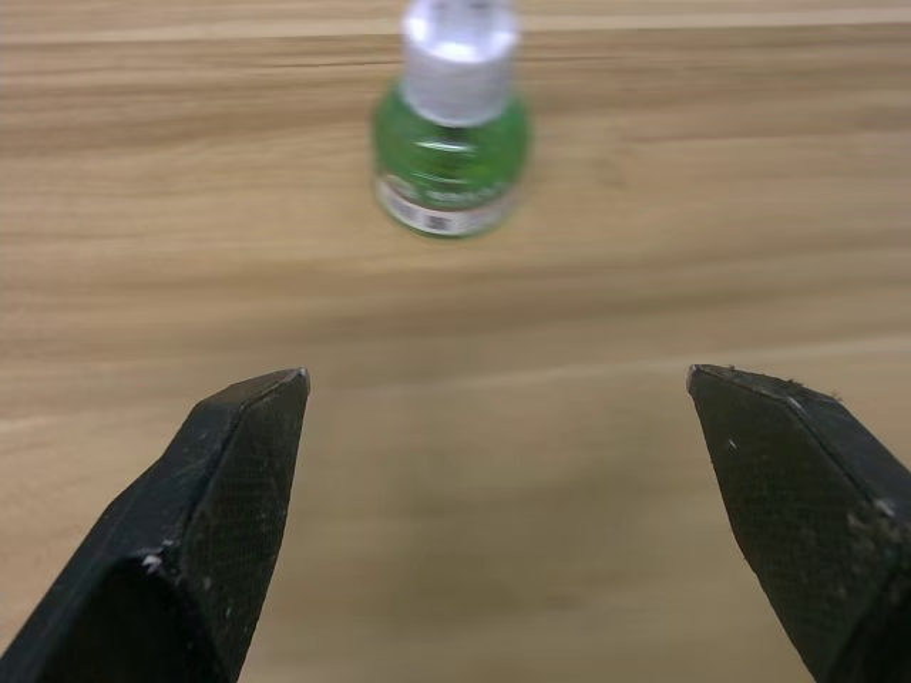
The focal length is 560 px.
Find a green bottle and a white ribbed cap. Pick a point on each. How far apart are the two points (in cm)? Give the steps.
Green bottle: at (450, 121), depth ≈ 13.8 cm
White ribbed cap: at (460, 41), depth ≈ 12.2 cm
Difference in the image plane ≈ 1.1 cm
Depth difference = 13.8 − 12.2 = 1.6 cm
Distance = √(difference in the image plane² + depth difference²) = √(1.1² + 1.6²) = 1.9 cm
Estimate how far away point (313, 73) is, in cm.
20.2
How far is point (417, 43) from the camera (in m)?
0.12
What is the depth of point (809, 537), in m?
0.07
